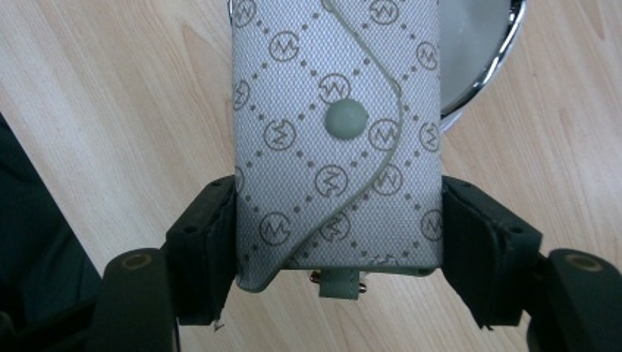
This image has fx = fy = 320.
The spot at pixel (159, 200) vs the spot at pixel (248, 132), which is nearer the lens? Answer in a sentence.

The spot at pixel (248, 132) is nearer the lens.

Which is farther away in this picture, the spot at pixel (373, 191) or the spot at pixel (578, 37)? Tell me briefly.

the spot at pixel (578, 37)

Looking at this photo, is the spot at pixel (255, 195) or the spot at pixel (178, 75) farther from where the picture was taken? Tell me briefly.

Farther: the spot at pixel (178, 75)

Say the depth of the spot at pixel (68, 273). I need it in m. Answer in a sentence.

The camera is 0.266 m from the spot at pixel (68, 273).

